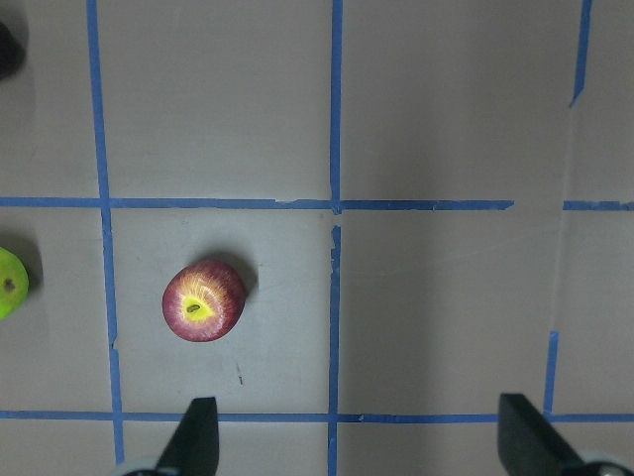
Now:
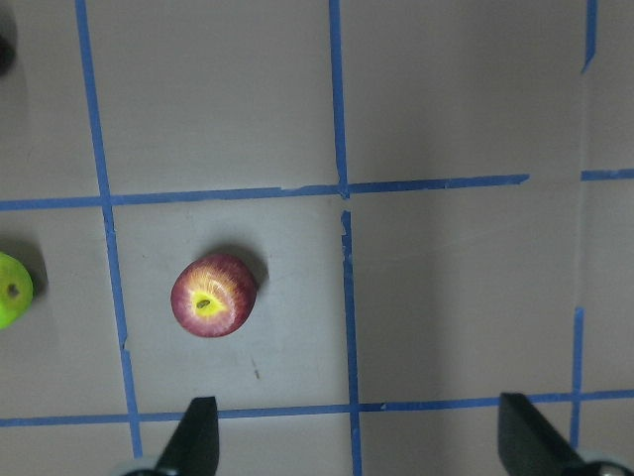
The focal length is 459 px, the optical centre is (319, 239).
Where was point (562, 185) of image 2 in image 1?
[544, 214]
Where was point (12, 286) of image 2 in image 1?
[9, 280]
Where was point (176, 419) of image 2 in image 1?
[160, 420]
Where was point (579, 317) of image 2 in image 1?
[555, 341]
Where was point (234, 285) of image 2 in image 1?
[224, 291]
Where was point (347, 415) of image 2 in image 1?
[325, 424]
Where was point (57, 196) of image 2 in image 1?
[58, 196]
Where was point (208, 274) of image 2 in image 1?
[200, 279]
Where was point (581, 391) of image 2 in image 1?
[552, 412]
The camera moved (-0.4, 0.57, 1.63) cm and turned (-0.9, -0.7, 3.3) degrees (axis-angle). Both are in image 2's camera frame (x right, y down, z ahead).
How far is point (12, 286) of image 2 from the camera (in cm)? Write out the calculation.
Same point in image 1: (9, 280)
Lens distortion: small
Corrected for the turn = (9, 280) rotated by (0.9, 0.7, -3.3) degrees = (20, 290)
Shift in x = 20 − 12 = 8 px, too small to triangulate
Depth by eye ≈ 43.1 cm
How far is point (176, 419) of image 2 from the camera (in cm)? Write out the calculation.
Same point in image 1: (160, 420)
Lens distortion: small
Corrected for the turn = (160, 420) rotated by (0.9, 0.7, -3.3) degrees = (178, 420)
Shift in x = 178 − 176 = 2 px, too small to triangulate
Depth by eye ≈ 50.3 cm
